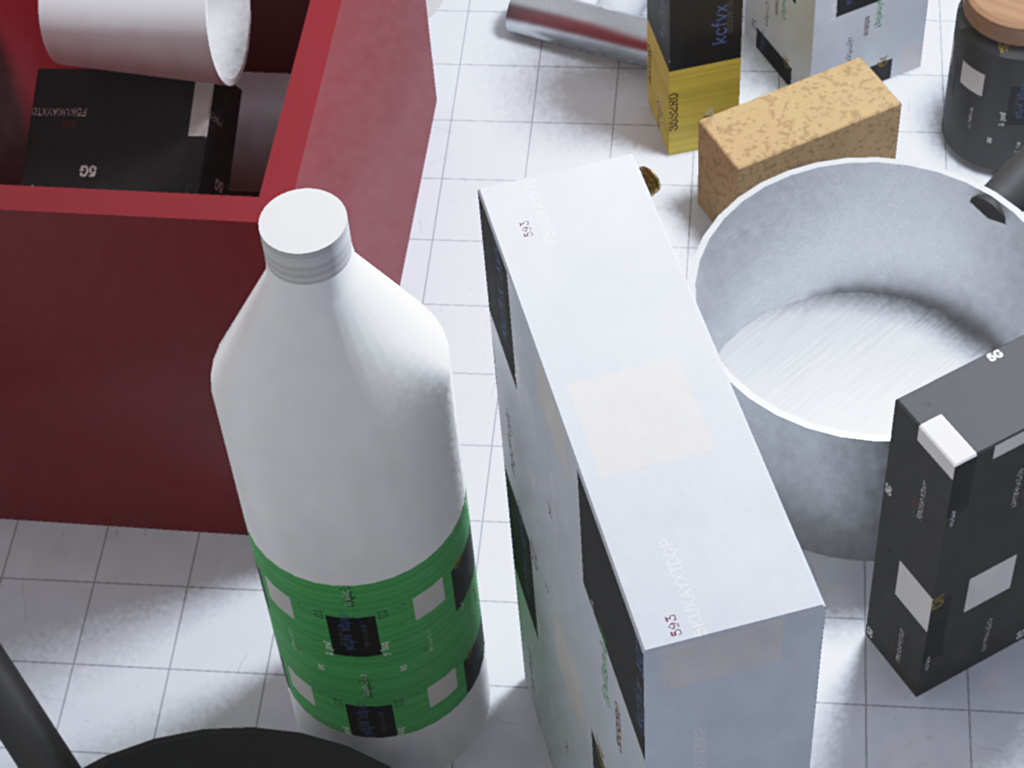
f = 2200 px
Operator: Ranking the bottle seen at (354,493) and the spot at pixel (78,141) by distance from the camera, which comes out farther?
Robot: the spot at pixel (78,141)
Operator: Camera distance of the box seen at (130,132) in cm?
Robot: 103.6 centimeters
Operator: Depth to the pot seen at (854,318), please. I need it in cm.
Robot: 110.4 centimeters
Operator: What's the z-distance of the spot at pixel (347,609) from the camera in cm?
Robot: 85.1 centimeters
Operator: Let me know the depth of the spot at pixel (94,565). I need it in cm.
Robot: 104.0 centimeters
Operator: How far into the scene is the spot at pixel (1011,64), counting from the camera in cm?
Robot: 110.2 centimeters
Operator: How far away from the viewer does the spot at pixel (299,736) sit in cm?
Robot: 92.4 centimeters
Operator: In this picture, how far from the camera is the spot at pixel (974,59) in cm?
Robot: 111.4 centimeters
